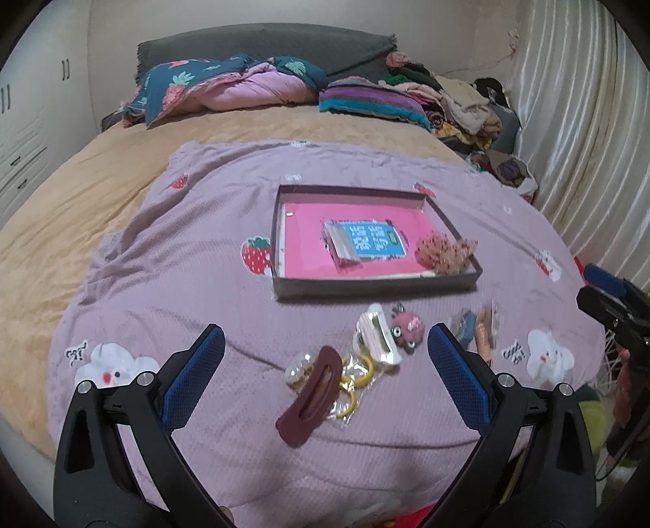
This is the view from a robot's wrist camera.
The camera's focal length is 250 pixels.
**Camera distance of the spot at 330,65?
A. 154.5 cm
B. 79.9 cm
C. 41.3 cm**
A

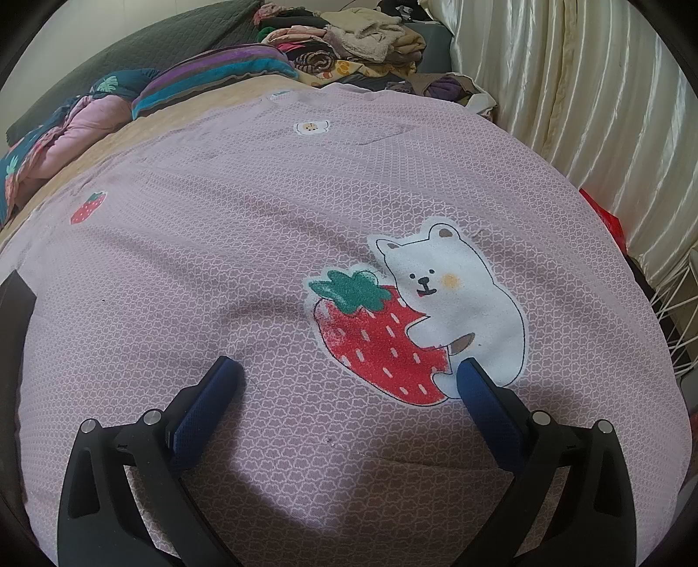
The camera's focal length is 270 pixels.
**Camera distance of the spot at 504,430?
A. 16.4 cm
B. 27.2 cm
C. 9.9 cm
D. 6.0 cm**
D

